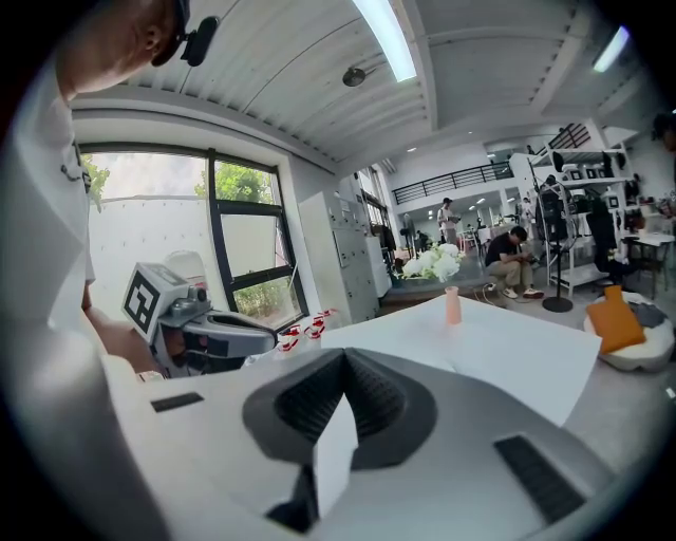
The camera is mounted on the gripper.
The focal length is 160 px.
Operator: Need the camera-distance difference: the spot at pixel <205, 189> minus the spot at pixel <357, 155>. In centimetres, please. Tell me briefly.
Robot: -132 cm.
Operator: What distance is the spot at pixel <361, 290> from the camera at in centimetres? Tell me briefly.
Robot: About 211 cm.
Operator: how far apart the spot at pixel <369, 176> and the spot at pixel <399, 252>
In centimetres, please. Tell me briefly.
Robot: About 243 cm, straight-line.
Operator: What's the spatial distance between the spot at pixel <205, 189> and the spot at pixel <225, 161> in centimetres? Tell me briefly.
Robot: Around 49 cm, point to point.
